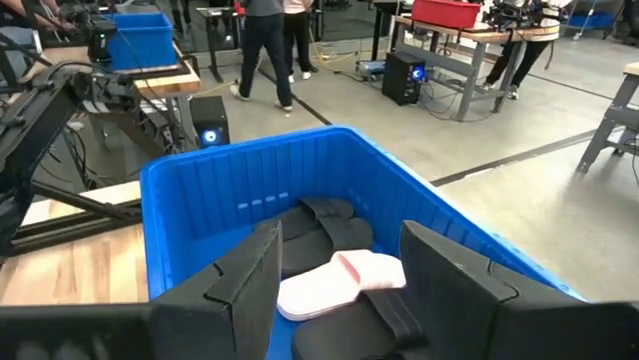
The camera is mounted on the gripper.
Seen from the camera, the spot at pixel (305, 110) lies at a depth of 3.60 meters.
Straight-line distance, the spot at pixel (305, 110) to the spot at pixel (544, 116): 2.61 meters.
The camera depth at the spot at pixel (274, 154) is 0.69 meters.
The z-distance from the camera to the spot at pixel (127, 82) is 0.47 meters.
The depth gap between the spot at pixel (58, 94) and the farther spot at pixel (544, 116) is 3.14 meters.
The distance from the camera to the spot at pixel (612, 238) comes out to 1.97 meters.
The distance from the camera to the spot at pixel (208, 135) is 2.11 meters.
